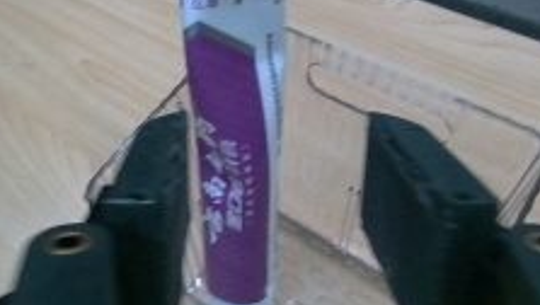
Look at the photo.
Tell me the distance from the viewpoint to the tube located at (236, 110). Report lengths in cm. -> Approximately 16 cm
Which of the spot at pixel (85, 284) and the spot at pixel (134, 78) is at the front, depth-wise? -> The spot at pixel (85, 284)
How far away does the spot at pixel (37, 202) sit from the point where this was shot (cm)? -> Approximately 28 cm
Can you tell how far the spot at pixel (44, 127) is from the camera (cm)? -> Approximately 31 cm
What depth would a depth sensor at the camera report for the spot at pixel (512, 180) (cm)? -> Approximately 16 cm
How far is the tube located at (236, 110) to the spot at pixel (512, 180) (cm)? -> Approximately 9 cm
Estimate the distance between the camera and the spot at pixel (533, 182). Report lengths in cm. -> Approximately 15 cm
